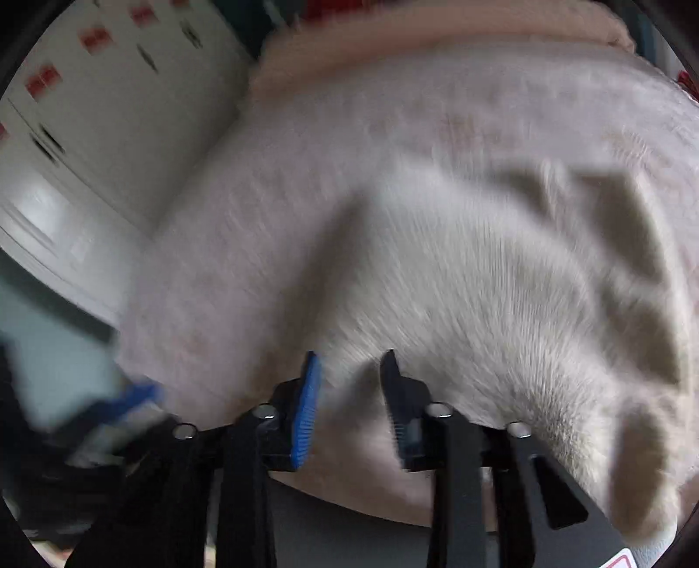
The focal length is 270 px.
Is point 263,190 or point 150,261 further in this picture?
point 150,261

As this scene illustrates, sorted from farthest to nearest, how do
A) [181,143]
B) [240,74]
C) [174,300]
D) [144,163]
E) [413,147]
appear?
[240,74]
[181,143]
[144,163]
[174,300]
[413,147]

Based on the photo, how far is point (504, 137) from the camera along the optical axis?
26.8cm

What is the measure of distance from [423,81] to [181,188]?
1.333m

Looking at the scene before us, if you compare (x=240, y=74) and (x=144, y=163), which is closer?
(x=144, y=163)

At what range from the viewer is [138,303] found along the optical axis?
1.636 feet

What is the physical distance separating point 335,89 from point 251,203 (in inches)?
18.66

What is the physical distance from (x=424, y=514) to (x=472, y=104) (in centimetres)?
52.9

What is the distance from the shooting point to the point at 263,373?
0.254 metres

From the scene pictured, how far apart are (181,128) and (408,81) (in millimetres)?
1372

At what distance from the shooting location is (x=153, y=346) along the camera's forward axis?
378mm

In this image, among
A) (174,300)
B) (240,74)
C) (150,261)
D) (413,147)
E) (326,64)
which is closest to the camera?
(413,147)

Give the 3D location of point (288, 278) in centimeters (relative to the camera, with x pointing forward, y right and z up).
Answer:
(30.1, -6.9, 2.0)

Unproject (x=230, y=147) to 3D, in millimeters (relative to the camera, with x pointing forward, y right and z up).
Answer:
(706, -377, 471)

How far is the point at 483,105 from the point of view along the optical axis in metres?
0.317

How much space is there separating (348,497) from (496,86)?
63.5 cm

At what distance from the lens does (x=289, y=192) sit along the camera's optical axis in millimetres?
395

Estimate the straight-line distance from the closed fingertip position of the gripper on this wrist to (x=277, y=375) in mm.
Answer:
142

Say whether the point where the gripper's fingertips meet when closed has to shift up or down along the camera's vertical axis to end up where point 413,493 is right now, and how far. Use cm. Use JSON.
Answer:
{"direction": "down", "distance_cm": 10.6}

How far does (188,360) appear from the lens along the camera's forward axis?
0.316 metres

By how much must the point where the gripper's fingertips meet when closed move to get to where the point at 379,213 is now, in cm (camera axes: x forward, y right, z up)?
(7.5, 2.2, 10.1)

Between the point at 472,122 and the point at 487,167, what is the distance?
116mm

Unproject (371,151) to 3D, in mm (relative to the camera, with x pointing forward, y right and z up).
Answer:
(360, 32, 214)

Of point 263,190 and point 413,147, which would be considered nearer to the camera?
point 413,147

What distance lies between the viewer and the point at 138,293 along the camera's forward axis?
525mm

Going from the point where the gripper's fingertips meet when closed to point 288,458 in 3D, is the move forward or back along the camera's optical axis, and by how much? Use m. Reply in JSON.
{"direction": "back", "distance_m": 0.063}

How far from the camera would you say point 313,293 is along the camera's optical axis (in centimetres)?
27.4
